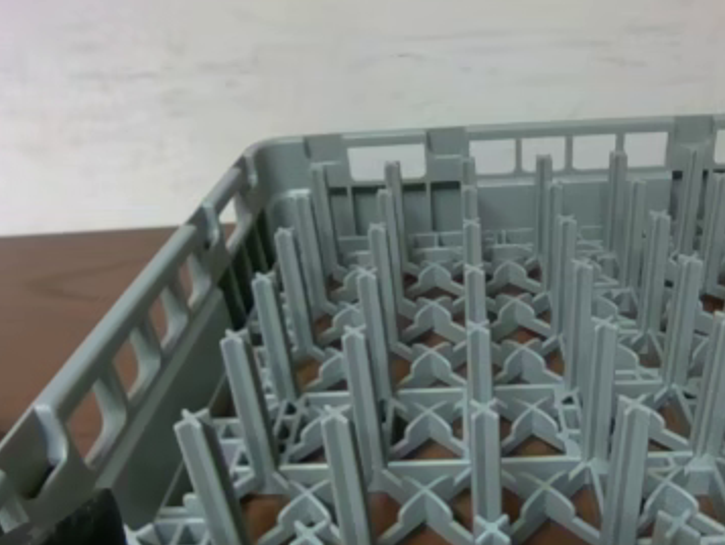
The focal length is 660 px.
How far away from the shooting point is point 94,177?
2.086ft

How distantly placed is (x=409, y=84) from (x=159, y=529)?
401 millimetres

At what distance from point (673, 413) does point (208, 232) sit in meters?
0.283

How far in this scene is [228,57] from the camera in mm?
575

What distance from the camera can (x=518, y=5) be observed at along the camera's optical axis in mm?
527

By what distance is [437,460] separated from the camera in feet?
1.084

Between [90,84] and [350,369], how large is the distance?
430mm

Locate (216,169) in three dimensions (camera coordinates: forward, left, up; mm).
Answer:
(619, 129, 92)

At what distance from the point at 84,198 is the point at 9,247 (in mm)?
83

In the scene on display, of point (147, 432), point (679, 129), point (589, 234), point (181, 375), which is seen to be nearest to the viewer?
point (147, 432)

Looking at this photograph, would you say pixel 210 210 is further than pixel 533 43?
No

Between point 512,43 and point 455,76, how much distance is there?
54 millimetres

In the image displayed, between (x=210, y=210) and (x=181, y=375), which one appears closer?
(x=181, y=375)

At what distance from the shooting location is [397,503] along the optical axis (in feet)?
1.004

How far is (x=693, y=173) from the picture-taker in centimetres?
44.1

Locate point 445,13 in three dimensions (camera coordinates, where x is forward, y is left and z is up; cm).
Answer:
(53.7, -6.9, 20.9)

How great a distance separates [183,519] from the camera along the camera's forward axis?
0.997 ft

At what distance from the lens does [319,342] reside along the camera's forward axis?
1.381 ft

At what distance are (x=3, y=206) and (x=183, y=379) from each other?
15.95 inches

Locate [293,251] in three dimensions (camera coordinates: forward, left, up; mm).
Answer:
(411, 41, 13)

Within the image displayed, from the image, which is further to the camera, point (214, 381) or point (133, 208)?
point (133, 208)

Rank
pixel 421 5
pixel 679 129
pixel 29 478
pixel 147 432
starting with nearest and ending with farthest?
pixel 29 478
pixel 147 432
pixel 679 129
pixel 421 5

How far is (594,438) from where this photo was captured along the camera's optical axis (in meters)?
0.298
